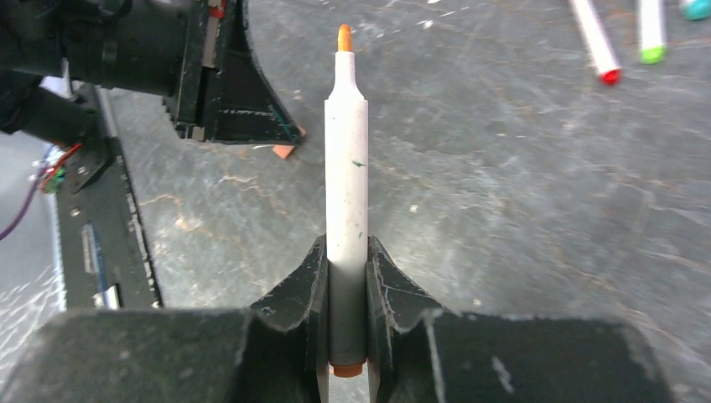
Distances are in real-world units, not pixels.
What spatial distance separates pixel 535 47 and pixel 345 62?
0.665ft

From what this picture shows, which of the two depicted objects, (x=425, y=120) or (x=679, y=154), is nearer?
(x=679, y=154)

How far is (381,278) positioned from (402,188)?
0.16 m

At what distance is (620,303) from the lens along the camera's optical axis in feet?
0.59

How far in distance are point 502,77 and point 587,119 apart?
0.06 metres

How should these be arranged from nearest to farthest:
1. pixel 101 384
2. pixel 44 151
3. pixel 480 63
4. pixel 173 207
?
pixel 101 384 → pixel 480 63 → pixel 173 207 → pixel 44 151

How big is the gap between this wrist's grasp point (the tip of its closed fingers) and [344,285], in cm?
3.9

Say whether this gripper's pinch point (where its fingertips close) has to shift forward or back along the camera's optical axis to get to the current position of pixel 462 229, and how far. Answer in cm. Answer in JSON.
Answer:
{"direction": "forward", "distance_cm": 7.9}

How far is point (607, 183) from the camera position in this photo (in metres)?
0.20

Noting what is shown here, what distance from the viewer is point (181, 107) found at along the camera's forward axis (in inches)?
8.64

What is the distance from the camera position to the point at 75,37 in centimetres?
18.9

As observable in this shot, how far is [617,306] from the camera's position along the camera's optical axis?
0.593 ft

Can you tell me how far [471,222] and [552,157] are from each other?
6.2 centimetres

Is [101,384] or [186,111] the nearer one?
[101,384]

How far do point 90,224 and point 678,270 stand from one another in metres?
0.52

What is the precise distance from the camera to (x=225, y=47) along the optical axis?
0.730 ft

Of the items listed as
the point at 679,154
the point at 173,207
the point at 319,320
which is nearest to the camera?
the point at 319,320

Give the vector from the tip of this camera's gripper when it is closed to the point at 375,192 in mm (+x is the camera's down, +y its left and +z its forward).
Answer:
(-24, -17, 115)

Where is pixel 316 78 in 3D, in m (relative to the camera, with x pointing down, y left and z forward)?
(-0.114, 0.034, 0.331)

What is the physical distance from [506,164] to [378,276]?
16.5 cm

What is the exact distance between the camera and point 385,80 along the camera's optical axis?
29.6cm

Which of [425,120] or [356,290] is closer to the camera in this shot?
[356,290]

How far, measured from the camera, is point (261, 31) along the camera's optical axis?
1.298 ft

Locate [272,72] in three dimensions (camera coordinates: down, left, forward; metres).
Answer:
(-0.131, 0.082, 0.363)

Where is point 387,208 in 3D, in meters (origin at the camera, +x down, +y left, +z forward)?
(0.004, -0.024, 0.256)

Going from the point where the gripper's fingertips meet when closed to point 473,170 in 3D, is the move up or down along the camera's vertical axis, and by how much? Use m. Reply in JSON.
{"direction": "up", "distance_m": 0.038}

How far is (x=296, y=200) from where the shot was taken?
294mm
